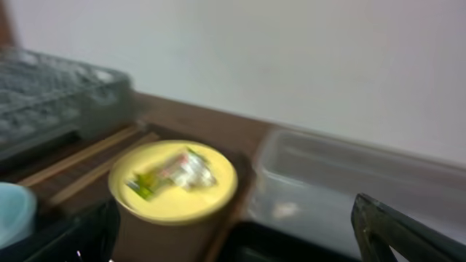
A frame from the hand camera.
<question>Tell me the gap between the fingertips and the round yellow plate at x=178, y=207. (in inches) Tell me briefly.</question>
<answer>The gap is 10.3 in.</answer>
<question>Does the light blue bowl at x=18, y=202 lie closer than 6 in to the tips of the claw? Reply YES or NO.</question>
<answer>NO</answer>
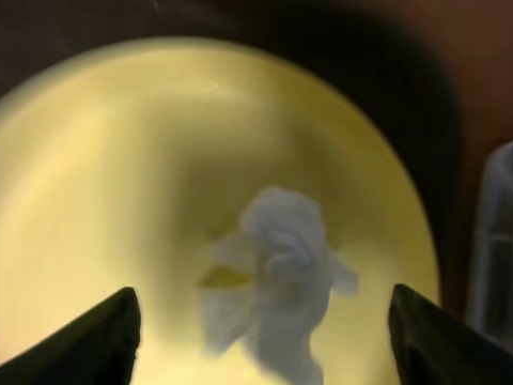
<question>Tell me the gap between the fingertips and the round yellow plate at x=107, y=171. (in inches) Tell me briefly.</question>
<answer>The gap is 3.5 in.</answer>
